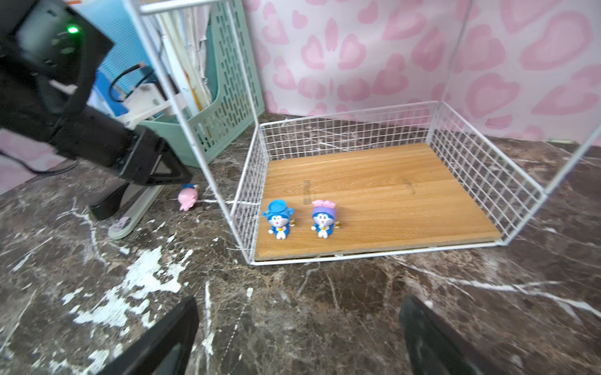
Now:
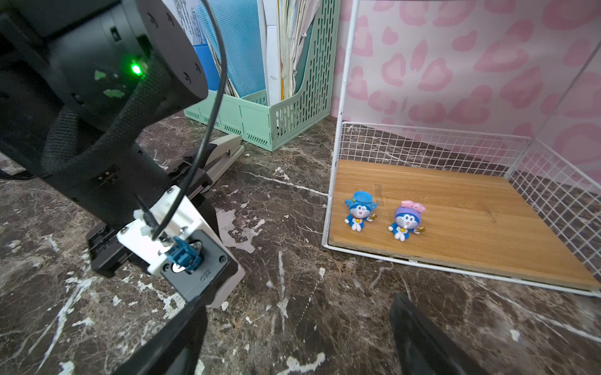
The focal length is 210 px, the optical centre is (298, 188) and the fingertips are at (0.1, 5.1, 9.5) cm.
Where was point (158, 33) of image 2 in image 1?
out of view
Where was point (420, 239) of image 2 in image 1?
[343, 231]
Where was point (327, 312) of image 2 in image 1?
[253, 336]
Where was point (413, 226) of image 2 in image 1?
[329, 222]
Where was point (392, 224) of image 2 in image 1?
[314, 223]
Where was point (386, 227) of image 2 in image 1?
[310, 227]
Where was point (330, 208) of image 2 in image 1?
[259, 219]
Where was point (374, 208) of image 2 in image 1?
[291, 214]
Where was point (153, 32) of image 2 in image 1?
out of view
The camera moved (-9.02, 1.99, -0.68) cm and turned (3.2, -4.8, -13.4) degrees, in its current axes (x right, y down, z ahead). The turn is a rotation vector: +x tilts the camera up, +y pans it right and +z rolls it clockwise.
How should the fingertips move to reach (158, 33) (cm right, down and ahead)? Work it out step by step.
Match in image 1: out of view, so can't triangulate
Depth by eye ≈ 10.9 cm
Right of the camera ≈ -7.2 cm
Down from the camera ≈ -7.5 cm
Offset = (right, down, depth) - fingertips = (-7.2, -7.5, 10.9) - (0.1, 5.1, 9.5) = (-7.3, -12.6, 1.4) cm
Between the fingers? no
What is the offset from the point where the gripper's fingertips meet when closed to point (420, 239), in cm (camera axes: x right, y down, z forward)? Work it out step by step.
Match in image 1: (343, 231)
Lens distortion: small
Without the rotation = (343, 231) rotated by (-3.2, 4.8, 13.4) degrees = (349, 256)
Parallax in x = 349 - 420 = -71 px
Pixels from centre = 349 - 298 = 51 px
Depth = (focal length × move right - pixels from centre × move ahead) / parallax = (210 × (-9.02) - 51 × (-0.68)) / (-71) = (-1894.2 - (-34.68)) / (-71) = -1859.52 / (-71) = 26.2 cm
Right of the camera ≈ 15.3 cm
Down from the camera ≈ 6.0 cm
Offset = (right, down, depth) - fingertips = (15.3, 6.0, 26.2) - (0.1, 5.1, 9.5) = (15.2, 0.9, 16.7) cm
Between the fingers? no
